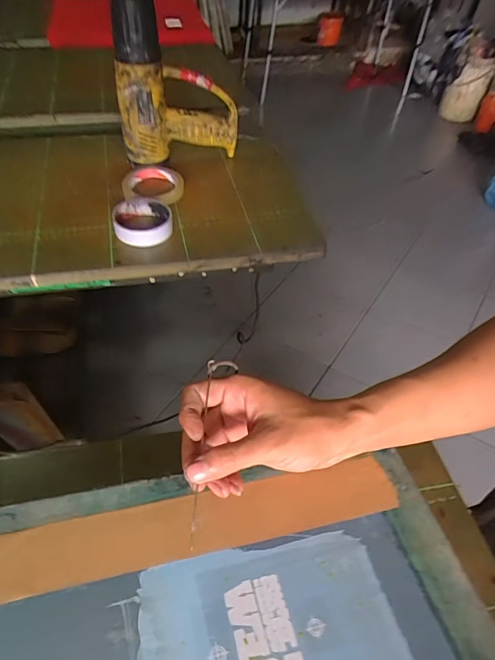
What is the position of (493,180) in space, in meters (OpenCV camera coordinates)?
(1.325, -0.778, 2.522)

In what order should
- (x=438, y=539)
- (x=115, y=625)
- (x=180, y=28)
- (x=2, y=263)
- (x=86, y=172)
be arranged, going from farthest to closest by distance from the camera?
(x=180, y=28)
(x=86, y=172)
(x=2, y=263)
(x=438, y=539)
(x=115, y=625)

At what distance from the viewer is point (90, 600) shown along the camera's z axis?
0.840ft

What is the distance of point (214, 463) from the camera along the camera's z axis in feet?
0.932

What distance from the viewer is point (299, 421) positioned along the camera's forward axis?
30.0 centimetres

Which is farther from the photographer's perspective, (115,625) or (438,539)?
(438,539)

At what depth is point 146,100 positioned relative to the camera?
0.664 m

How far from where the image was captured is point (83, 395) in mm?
1359

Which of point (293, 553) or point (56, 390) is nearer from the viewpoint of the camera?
point (293, 553)

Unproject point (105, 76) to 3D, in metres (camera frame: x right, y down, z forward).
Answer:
(-0.354, -0.614, 1.127)

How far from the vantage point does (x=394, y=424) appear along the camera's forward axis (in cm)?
33.4

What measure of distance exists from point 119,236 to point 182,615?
1.604ft

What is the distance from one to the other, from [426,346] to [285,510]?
7.449 feet

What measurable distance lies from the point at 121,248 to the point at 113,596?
45.9 cm

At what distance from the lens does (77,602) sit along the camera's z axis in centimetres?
25.4

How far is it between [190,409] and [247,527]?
0.101m

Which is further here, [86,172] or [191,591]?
[86,172]

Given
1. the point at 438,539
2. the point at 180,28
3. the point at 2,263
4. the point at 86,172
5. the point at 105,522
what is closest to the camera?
the point at 105,522

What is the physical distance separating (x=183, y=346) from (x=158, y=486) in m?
1.589

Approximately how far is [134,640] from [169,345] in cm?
164.3

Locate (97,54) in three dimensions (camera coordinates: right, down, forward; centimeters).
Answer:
(-37.1, -66.0, 112.1)

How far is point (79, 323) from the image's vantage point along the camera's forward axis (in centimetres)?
161.4

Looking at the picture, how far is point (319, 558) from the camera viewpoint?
301mm
